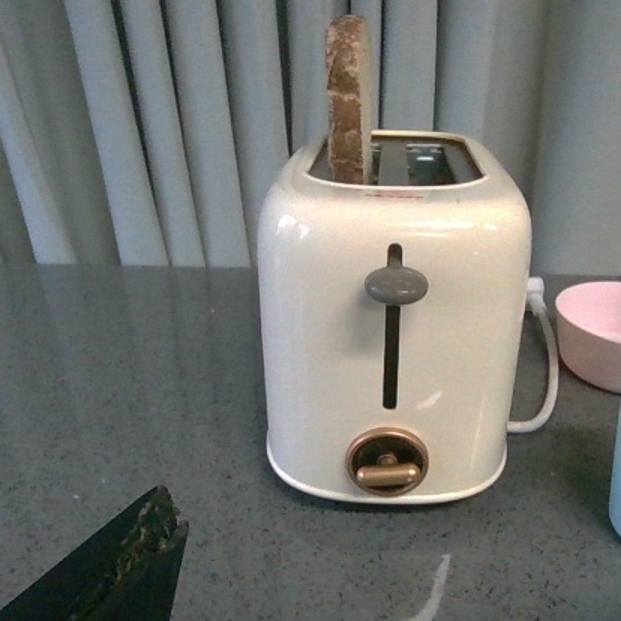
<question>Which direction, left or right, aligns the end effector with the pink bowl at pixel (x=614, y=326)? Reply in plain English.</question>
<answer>Right, judging by the image.</answer>
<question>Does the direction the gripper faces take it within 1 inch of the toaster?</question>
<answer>yes</answer>
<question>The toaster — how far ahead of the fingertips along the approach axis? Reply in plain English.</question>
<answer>Around 5.3 inches forward.</answer>
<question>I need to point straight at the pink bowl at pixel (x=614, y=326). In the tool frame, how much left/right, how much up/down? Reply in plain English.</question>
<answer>It's 7.8 inches right and 5.7 inches down.</answer>
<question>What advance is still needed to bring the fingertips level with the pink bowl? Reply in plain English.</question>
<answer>Approx. 14.3 inches.</answer>
